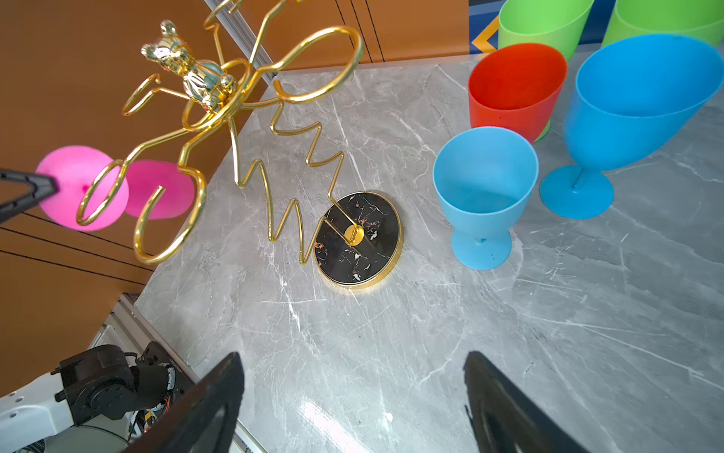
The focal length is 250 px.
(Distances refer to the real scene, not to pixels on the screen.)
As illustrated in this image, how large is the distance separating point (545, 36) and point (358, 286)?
13.76 inches

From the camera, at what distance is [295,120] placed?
655 millimetres

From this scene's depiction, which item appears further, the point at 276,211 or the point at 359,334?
the point at 276,211

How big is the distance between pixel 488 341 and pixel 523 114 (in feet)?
0.78

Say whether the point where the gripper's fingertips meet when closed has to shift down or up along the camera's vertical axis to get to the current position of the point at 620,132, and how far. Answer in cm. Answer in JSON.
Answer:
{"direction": "up", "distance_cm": 11.5}

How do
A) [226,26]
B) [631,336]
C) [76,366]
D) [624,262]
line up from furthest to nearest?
[226,26]
[76,366]
[624,262]
[631,336]

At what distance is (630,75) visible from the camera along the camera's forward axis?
23.4 cm

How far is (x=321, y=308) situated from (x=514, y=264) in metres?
0.28

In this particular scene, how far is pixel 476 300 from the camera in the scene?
0.33 metres

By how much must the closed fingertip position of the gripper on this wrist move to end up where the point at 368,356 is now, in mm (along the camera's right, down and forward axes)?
(22, 128, 257)

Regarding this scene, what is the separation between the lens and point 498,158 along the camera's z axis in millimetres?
249

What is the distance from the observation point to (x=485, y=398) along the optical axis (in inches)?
3.14

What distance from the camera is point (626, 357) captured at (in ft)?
0.83

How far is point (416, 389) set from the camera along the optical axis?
314mm

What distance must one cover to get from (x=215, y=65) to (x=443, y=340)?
0.36m

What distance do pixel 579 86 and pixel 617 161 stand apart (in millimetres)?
73

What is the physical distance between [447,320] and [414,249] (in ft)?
0.34

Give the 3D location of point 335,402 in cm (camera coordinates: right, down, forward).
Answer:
(-2.4, 23.3, 34.5)

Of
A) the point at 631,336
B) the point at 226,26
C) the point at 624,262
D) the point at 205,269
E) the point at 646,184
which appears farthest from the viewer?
the point at 226,26

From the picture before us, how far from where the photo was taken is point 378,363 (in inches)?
13.53

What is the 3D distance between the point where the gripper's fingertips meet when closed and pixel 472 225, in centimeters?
17.5

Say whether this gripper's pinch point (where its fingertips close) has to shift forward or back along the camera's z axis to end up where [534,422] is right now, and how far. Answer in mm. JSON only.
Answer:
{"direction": "back", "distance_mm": 33}

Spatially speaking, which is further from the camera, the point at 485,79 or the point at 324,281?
the point at 324,281

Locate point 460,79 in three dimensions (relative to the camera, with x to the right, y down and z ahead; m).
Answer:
(0.207, -0.254, 0.492)

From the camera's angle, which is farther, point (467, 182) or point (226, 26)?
point (226, 26)

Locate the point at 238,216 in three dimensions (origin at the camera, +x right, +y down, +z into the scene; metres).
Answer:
(-0.266, -0.006, 0.590)

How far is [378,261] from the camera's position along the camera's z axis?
381 millimetres
